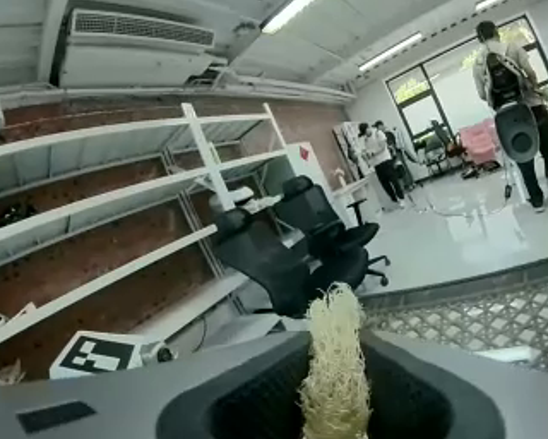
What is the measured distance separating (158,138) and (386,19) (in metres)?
3.515

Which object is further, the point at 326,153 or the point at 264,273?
the point at 326,153

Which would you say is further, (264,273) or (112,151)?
(112,151)

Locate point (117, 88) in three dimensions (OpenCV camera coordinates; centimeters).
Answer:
(-149.7, -115.7, 215.0)

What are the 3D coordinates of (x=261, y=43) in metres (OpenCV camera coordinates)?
(-0.247, -2.166, 2.869)

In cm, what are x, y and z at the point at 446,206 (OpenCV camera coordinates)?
(222.2, -14.7, 287.2)

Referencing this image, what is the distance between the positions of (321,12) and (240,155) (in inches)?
78.51

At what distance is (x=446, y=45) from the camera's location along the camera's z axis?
3.643 metres

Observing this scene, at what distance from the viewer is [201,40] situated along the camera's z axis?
6.843 feet

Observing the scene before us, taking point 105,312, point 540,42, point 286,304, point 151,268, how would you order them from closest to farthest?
point 286,304, point 105,312, point 151,268, point 540,42

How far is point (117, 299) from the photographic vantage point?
1887 millimetres

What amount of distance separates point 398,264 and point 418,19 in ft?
11.833

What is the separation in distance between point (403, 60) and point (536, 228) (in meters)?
4.427

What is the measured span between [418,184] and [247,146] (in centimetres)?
369.0

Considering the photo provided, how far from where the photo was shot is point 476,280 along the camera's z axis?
16.83 inches

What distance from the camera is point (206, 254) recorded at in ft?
7.957

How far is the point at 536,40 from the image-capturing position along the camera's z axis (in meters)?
2.534

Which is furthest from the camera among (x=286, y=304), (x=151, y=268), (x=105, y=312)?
(x=151, y=268)

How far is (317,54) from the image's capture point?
3.538m

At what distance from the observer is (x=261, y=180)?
3102mm

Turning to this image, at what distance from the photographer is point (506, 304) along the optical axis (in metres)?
0.335

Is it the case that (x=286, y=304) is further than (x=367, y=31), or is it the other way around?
(x=367, y=31)

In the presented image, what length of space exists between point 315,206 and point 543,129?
2.195m
